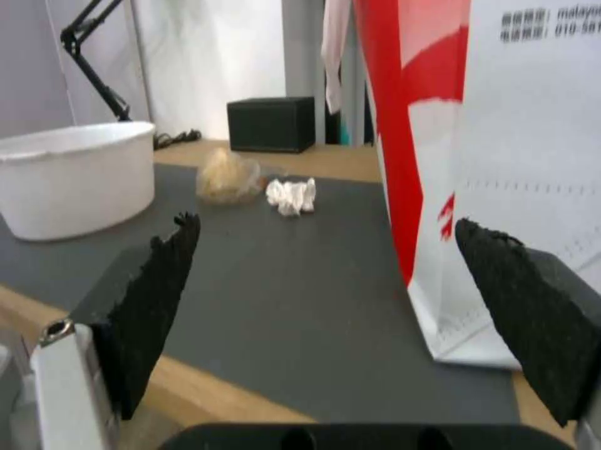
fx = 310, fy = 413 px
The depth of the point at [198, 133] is 101.0 centimetres.
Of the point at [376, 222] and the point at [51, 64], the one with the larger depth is the point at [51, 64].
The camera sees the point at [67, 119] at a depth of 120.8 centimetres.
